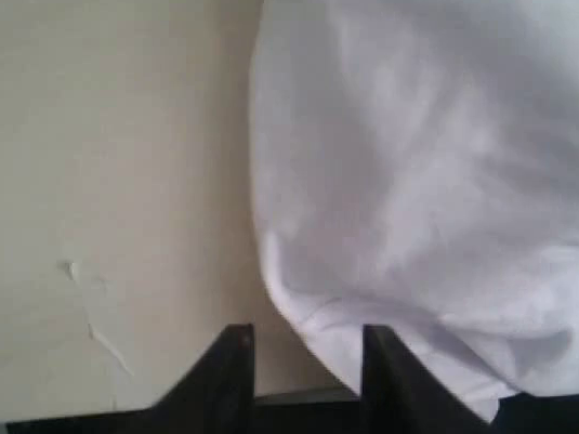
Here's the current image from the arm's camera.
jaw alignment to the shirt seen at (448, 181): 6cm to the right, 1cm up
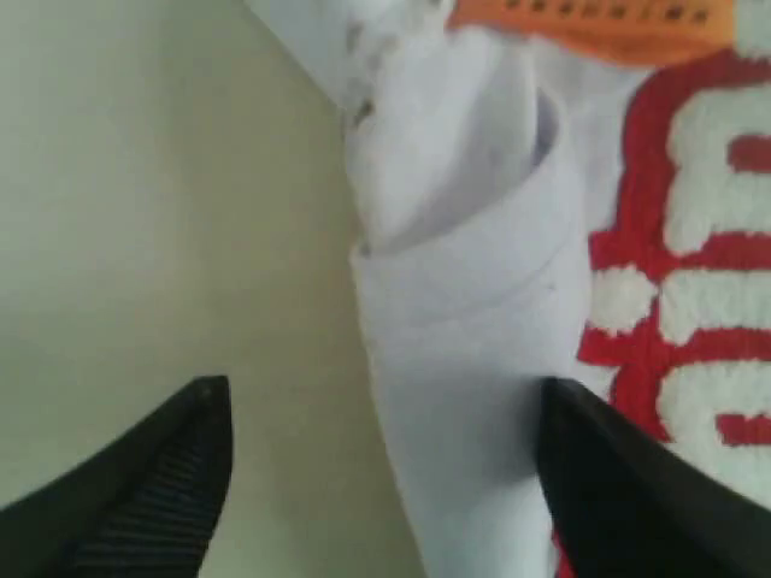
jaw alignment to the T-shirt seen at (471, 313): 2cm to the right, 2cm up
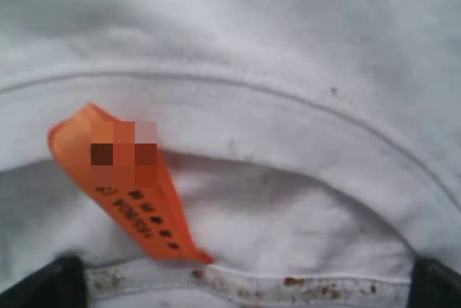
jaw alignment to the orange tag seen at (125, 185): 3cm to the left, 4cm up
